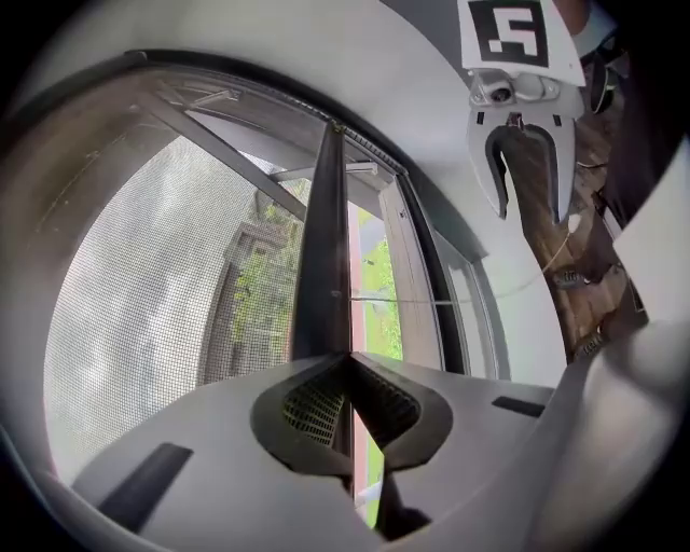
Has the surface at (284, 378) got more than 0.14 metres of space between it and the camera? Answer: No.
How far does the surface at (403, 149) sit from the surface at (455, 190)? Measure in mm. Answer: 252
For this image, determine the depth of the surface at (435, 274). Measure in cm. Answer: 26
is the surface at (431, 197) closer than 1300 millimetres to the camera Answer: Yes.
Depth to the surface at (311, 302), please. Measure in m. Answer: 0.12
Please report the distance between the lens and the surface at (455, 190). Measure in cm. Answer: 47
